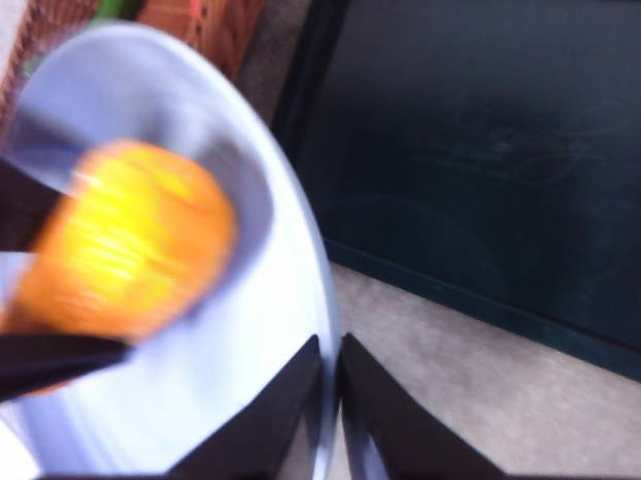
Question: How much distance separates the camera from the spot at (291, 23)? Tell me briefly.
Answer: 29.7 centimetres.

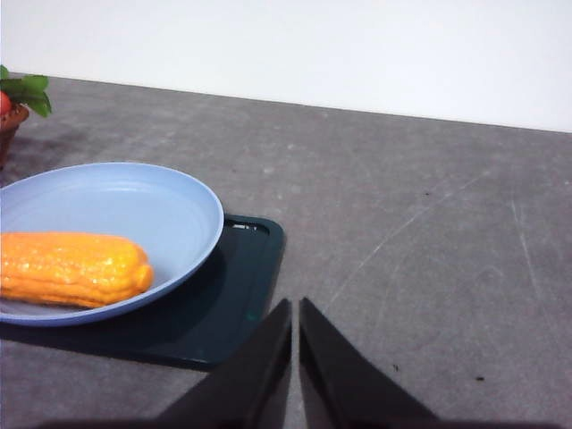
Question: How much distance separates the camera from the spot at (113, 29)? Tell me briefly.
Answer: 66.6 centimetres.

